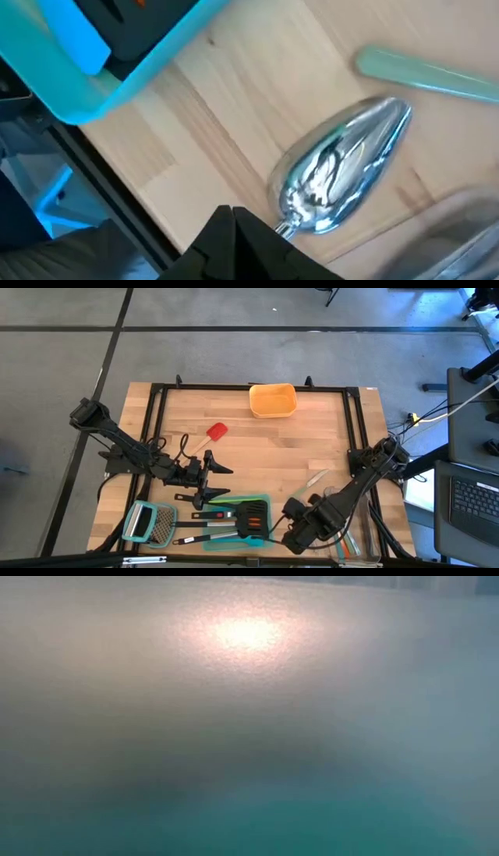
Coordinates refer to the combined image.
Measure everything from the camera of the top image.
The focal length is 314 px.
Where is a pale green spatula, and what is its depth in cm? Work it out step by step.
Pixel: (433, 75)
Opposite edges: (432, 91), (438, 64)
Span in pixels = √((438 - 432)² + (91 - 64)²) = 28 px
Real span ≈ 1.7 cm
Depth = focal length × real span / span in pixels = 314 × 1.7 / 28 = 19.1 cm
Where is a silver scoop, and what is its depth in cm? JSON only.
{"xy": [343, 164], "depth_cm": 21.9}
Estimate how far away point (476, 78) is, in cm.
20.0
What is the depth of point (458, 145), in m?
0.21
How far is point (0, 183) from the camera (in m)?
0.70
